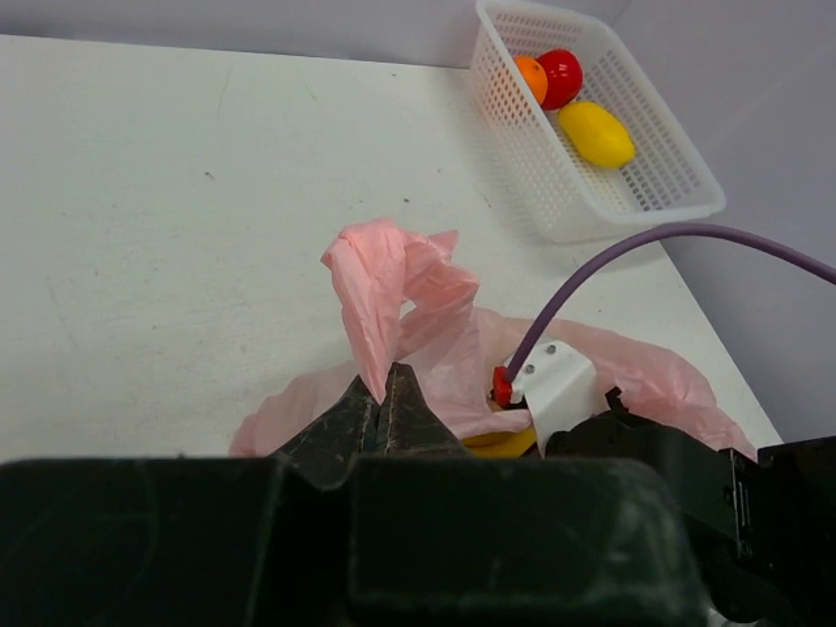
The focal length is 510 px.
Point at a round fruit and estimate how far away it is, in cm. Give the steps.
Location: (562, 65)
Endpoints: (558, 48), (563, 104)
Apparent size = √((563 - 558)² + (104 - 48)²) = 56 px
True size ≈ 7.4 cm
Distance = focal length · true size / apparent size = 510 · 7.4 / 56 = 67.4 cm
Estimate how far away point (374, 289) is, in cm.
12.1
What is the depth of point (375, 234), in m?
0.123
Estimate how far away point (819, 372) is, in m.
0.641
